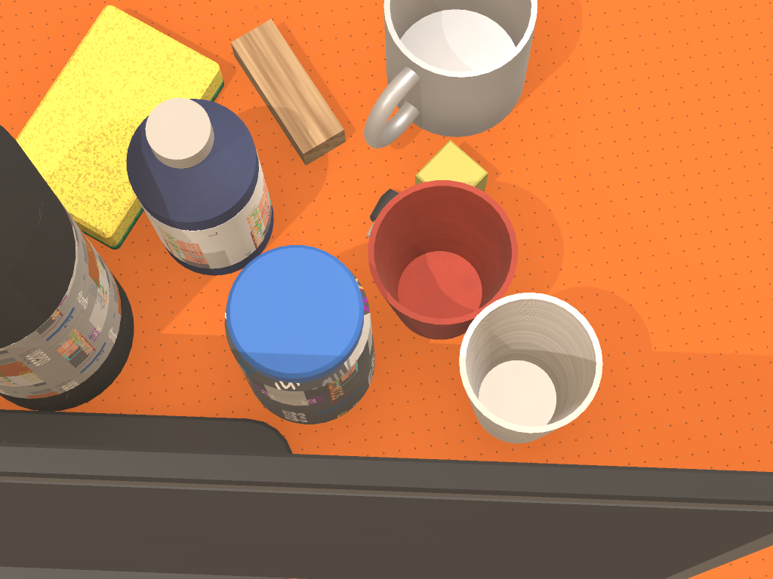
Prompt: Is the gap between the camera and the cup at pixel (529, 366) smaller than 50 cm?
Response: Nope.

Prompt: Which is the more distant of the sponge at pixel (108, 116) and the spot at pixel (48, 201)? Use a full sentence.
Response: Of the sponge at pixel (108, 116) and the spot at pixel (48, 201), the one sitting further away is the sponge at pixel (108, 116).

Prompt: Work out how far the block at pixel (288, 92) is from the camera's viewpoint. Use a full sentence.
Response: The z-distance from the camera to the block at pixel (288, 92) is 87.6 cm.

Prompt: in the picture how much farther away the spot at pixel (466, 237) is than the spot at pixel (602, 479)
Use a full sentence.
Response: With the spot at pixel (602, 479) set to zero depth, the spot at pixel (466, 237) sits at 46.5 cm.

